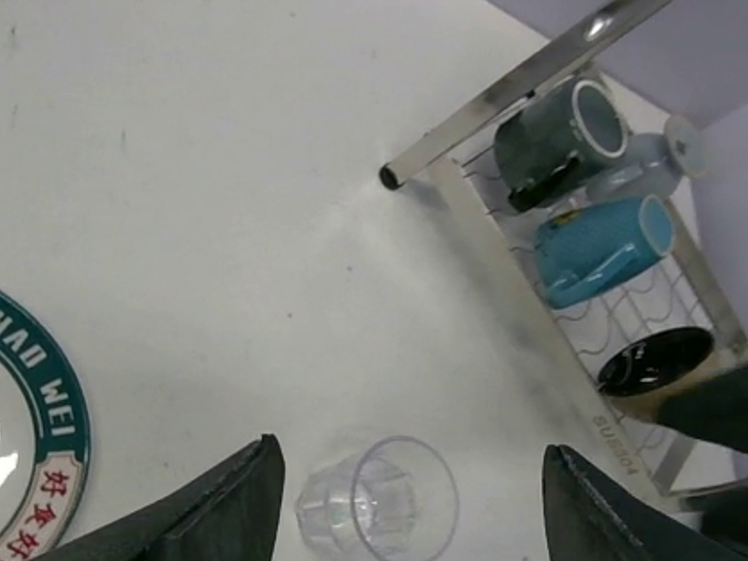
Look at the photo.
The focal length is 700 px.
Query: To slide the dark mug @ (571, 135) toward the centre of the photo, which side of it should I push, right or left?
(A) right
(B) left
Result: (A) right
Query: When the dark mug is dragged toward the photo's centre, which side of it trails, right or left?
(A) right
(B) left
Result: (A) right
